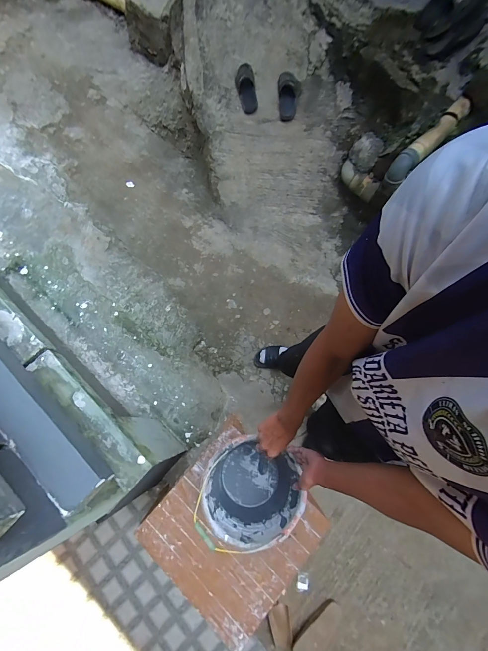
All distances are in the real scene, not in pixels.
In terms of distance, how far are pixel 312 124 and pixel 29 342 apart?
6.035 ft

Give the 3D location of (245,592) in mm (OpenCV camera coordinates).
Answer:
(4, 811, 876)

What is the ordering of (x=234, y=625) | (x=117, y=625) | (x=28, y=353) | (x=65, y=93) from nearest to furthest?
(x=234, y=625) < (x=28, y=353) < (x=117, y=625) < (x=65, y=93)

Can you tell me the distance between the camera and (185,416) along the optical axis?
1.431m

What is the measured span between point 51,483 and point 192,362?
945 mm

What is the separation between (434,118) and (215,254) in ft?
4.269

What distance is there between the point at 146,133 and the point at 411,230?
88.90 inches

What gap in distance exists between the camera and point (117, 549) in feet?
4.252

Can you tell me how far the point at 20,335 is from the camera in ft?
3.322

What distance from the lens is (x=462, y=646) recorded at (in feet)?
3.888

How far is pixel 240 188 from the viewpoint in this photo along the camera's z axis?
175.5cm

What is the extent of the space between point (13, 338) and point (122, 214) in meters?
1.103

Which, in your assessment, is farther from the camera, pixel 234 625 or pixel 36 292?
pixel 36 292

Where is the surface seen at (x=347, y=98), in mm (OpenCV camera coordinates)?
(596, -1311, 1668)

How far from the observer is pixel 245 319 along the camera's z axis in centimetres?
164.3

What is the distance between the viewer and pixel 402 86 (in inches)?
58.15

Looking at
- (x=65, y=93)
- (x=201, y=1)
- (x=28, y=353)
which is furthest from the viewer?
(x=65, y=93)

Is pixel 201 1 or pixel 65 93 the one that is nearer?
pixel 201 1

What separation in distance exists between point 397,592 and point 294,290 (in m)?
1.476

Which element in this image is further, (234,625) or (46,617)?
(46,617)

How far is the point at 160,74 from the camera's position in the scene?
76.29 inches

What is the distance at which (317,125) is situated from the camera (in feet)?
5.605

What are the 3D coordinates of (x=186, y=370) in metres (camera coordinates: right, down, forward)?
(-0.305, 0.237, 1.522)
